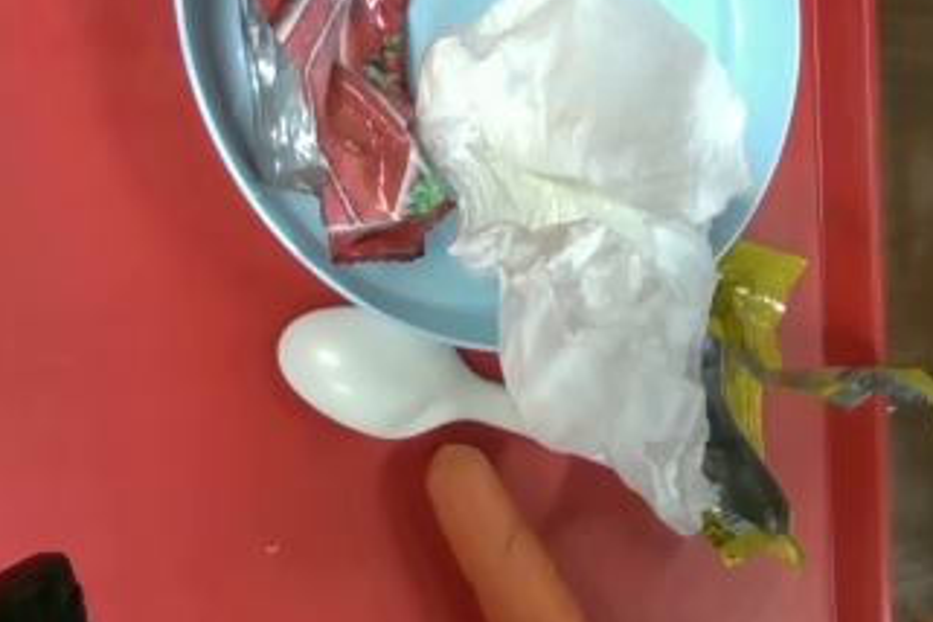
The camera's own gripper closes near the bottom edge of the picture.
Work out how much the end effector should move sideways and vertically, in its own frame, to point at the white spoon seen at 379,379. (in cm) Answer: To line the gripper up with the white spoon seen at 379,379 in its own frame, it should move 4.5 centimeters left and 6.4 centimeters down.
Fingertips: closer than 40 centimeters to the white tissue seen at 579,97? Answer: yes
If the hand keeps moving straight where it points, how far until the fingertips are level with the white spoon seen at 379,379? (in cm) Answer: Ignoring sideways offset, the white spoon seen at 379,379 is ahead of the fingertips along the tool axis by 14.1 centimeters.
